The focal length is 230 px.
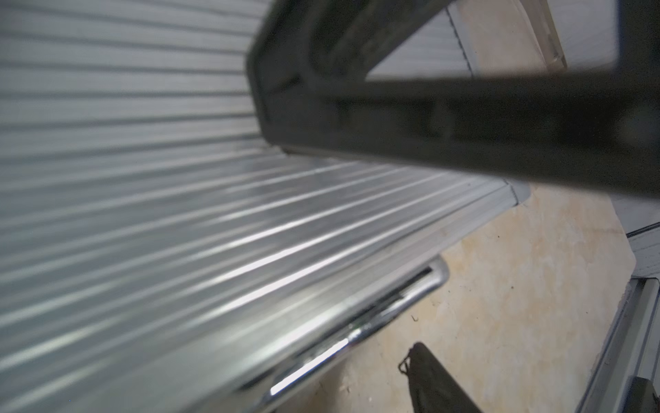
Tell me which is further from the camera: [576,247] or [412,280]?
[576,247]

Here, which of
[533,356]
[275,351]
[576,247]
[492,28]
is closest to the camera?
[275,351]

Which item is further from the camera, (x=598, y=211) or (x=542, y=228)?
(x=598, y=211)

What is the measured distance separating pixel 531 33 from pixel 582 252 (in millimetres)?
297

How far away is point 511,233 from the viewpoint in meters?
0.192

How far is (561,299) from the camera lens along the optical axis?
207 mm

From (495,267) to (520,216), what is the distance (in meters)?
0.061

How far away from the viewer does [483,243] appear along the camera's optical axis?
0.174m

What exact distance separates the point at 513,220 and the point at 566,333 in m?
0.105

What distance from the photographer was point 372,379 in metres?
0.110

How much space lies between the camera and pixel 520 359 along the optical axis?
0.166 m

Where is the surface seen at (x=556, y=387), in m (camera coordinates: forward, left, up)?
(0.179, -0.173, -0.128)

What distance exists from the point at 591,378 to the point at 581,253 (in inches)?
4.29

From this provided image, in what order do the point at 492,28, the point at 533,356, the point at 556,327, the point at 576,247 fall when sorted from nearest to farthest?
the point at 533,356 < the point at 556,327 < the point at 576,247 < the point at 492,28

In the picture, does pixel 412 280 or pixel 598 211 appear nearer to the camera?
pixel 412 280

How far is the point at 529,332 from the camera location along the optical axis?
0.580 feet

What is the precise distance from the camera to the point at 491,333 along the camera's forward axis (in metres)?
0.157

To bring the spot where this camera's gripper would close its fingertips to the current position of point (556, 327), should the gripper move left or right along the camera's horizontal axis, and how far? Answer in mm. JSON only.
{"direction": "right", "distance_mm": 187}

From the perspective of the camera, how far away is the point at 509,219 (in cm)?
19.4

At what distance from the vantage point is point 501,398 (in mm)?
150

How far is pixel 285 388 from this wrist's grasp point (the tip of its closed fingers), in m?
0.050

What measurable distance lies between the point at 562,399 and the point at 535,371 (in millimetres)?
39

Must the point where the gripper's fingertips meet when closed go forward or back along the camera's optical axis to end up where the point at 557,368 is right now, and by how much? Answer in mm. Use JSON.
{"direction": "forward", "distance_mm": 89}

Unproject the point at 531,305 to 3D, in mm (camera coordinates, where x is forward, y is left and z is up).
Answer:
(184, -157, -70)

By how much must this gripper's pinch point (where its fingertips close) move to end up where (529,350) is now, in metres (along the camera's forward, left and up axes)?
(0.077, -0.146, -0.047)

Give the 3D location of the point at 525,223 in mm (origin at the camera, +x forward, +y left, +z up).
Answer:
(203, -168, -10)

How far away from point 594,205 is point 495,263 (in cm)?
22.3
